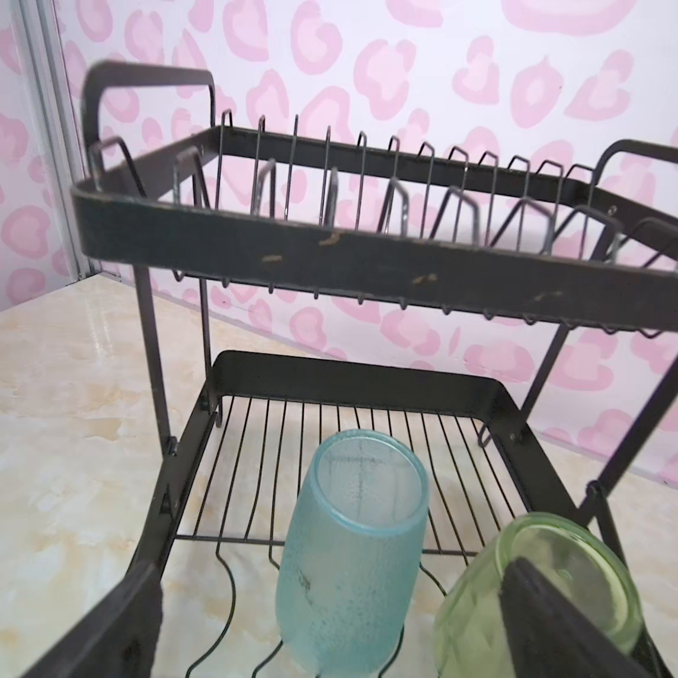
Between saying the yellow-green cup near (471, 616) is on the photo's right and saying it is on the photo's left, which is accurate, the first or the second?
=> the first
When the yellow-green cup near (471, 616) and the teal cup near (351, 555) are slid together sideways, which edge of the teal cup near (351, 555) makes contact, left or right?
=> right
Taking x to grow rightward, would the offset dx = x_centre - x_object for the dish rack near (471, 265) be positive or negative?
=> negative
